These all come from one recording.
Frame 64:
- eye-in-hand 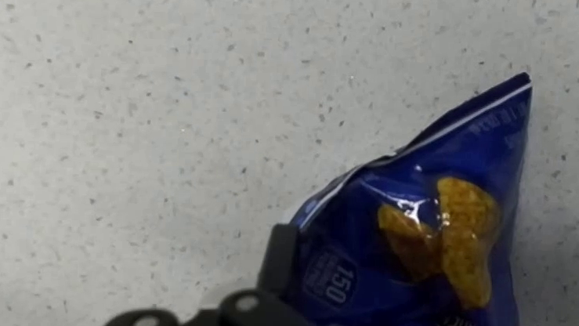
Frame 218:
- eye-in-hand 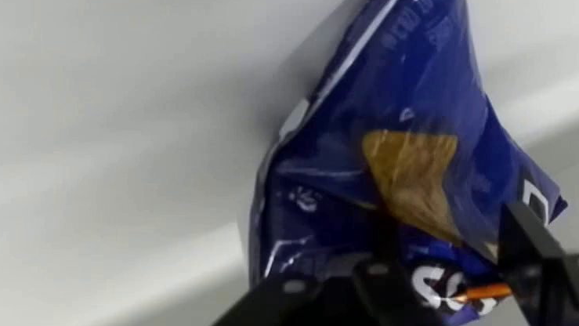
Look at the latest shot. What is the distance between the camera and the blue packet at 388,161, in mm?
161
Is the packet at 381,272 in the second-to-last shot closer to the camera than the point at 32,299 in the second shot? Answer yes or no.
Yes.
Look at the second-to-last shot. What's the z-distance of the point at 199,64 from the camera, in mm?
234
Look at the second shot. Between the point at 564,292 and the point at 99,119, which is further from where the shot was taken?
point at 99,119
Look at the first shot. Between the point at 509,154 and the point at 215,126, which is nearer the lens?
point at 509,154
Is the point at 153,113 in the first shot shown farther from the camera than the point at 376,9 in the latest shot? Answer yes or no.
Yes.
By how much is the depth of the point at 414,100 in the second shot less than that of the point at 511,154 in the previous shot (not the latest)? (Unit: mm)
25
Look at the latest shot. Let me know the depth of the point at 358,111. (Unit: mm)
161
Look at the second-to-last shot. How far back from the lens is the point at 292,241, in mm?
144
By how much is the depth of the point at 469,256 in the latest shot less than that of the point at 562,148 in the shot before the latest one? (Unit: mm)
59
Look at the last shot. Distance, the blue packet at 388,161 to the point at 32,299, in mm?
151
